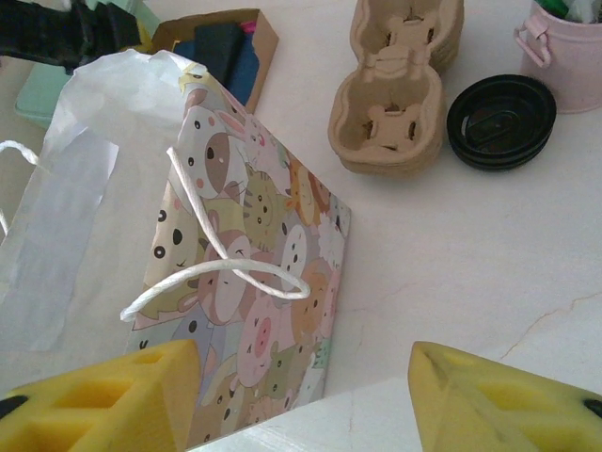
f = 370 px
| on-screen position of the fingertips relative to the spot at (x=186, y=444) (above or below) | above |
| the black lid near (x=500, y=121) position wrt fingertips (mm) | 191 to the right, then 3 up, then 296 forward |
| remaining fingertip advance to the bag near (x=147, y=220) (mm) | 210 |
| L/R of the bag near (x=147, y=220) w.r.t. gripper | left |
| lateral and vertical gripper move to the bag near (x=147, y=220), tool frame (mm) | 132 to the left, then 64 down |
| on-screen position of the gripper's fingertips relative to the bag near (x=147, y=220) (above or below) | below |
